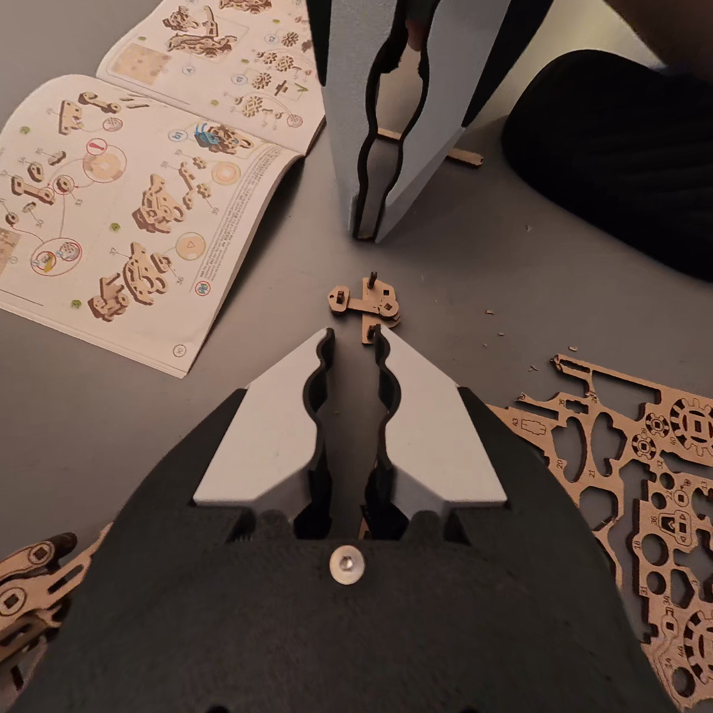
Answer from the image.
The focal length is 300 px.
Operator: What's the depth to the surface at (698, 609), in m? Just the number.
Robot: 0.134
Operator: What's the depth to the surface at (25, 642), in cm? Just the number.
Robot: 8.9
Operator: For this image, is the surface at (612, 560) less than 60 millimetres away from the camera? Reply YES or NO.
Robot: NO
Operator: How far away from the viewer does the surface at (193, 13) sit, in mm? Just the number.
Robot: 210
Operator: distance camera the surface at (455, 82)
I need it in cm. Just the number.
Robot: 12.0
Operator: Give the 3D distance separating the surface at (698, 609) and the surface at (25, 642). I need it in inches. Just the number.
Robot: 10.1
